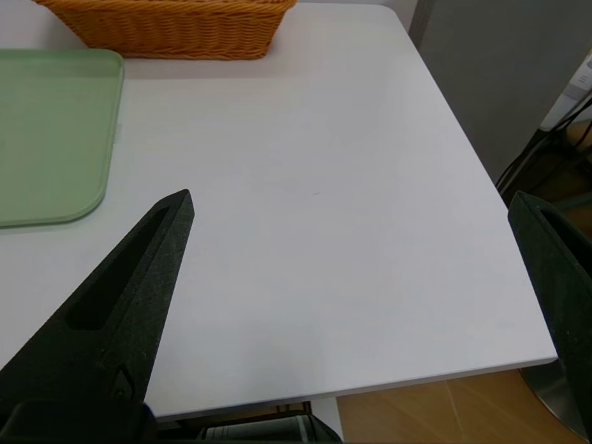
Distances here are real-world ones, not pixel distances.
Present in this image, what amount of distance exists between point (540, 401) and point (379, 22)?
3.344 ft

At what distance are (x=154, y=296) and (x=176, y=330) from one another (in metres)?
0.247

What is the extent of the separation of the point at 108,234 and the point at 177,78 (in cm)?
24.0

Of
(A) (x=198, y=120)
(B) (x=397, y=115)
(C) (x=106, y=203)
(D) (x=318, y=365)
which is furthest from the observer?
(B) (x=397, y=115)

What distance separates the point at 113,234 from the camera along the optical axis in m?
0.373

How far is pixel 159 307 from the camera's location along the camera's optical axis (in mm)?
97

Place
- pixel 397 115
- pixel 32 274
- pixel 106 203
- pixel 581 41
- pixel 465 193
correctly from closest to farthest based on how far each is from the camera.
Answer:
pixel 32 274, pixel 106 203, pixel 465 193, pixel 397 115, pixel 581 41

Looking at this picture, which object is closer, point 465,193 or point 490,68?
point 465,193

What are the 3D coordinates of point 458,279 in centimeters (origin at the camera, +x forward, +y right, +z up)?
(36.5, 14.7, -5.2)

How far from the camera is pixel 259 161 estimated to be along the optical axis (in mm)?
439

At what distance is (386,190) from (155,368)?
10.64 inches

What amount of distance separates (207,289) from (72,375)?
0.284 m

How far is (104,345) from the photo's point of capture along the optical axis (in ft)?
0.235

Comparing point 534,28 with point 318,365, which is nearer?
point 318,365

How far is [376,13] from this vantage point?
26.11 inches

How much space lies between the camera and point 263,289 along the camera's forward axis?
0.349 meters

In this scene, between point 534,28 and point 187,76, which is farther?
point 534,28

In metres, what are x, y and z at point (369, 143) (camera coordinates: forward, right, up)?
(0.470, 0.084, 0.090)

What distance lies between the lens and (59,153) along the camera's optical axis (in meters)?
0.425

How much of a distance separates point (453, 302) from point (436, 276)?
2.8cm

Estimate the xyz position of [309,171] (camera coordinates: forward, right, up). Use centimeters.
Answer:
(43.6, 1.5, 5.3)

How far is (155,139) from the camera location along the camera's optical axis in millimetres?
449

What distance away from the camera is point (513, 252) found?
38.9 cm
